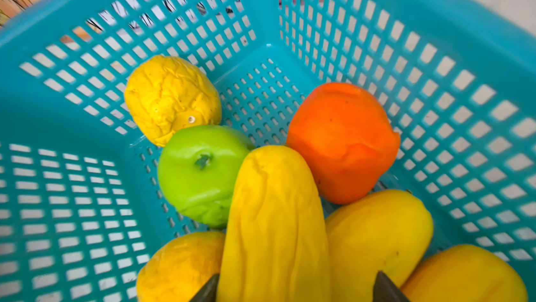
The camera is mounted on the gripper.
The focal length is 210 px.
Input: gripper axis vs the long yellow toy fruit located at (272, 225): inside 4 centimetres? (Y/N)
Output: Y
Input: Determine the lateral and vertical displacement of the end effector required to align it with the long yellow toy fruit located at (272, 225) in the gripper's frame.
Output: left 0.9 centimetres / up 2.4 centimetres
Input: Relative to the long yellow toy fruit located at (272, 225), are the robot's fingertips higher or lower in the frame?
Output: lower
